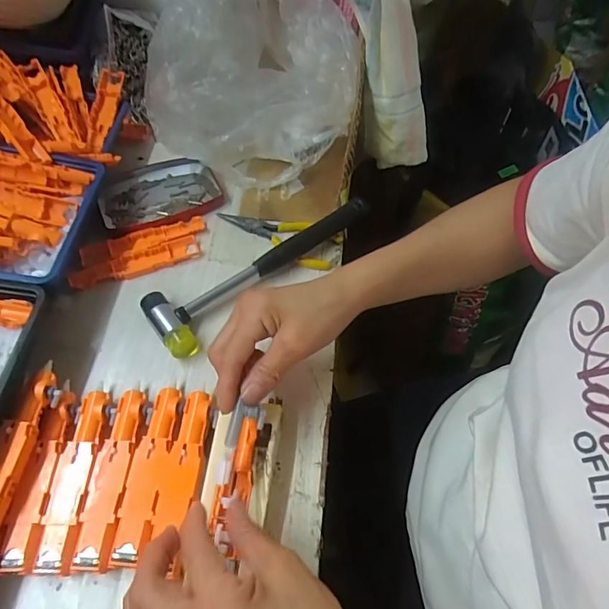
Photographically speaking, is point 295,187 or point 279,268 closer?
point 279,268

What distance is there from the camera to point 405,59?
1.452 feet

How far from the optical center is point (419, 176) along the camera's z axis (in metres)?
0.606

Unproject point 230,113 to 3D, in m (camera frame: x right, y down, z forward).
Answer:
(-0.074, -0.192, 0.456)

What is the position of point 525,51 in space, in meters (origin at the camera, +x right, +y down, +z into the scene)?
(0.313, -0.359, 0.641)

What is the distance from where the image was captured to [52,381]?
335 mm

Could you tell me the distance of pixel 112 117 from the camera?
0.496 metres

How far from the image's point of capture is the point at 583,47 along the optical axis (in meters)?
1.523

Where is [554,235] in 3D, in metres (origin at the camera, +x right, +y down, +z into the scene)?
(0.175, -0.048, 0.316)

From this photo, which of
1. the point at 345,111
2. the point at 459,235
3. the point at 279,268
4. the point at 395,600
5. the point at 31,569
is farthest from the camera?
the point at 395,600

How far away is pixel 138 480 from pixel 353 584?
64.4 centimetres

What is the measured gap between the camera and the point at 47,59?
505 millimetres

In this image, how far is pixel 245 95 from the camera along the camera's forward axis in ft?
1.514

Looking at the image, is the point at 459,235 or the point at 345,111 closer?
the point at 459,235

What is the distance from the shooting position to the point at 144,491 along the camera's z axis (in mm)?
306

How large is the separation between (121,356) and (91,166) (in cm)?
18.6

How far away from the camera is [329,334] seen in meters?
0.297

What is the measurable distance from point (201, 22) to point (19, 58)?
0.703ft

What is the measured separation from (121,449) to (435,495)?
255 mm

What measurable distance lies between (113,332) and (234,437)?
0.169 metres

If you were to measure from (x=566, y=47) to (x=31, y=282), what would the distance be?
6.354 ft

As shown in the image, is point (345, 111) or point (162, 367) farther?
point (345, 111)

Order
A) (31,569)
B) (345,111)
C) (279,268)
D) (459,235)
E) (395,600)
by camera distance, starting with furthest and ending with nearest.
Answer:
1. (395,600)
2. (345,111)
3. (279,268)
4. (459,235)
5. (31,569)
